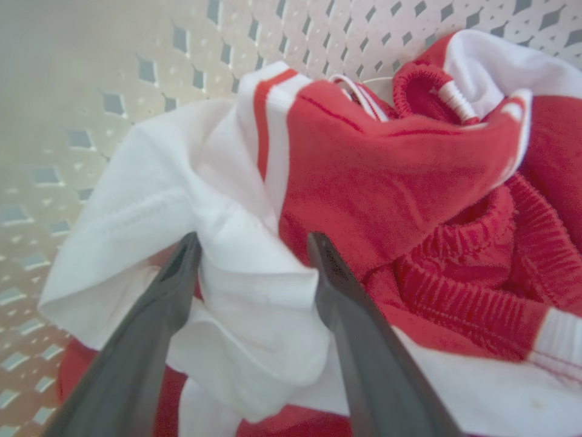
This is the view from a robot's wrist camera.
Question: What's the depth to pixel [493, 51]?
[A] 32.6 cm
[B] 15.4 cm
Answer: B

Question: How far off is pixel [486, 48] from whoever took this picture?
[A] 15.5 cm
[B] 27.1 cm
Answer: A

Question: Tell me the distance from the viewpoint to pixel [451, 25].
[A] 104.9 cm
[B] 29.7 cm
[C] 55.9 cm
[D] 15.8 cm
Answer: D

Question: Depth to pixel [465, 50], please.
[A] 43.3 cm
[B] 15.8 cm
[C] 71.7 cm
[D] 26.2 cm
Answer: B

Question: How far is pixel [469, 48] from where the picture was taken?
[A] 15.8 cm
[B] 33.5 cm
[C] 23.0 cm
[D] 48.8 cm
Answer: A

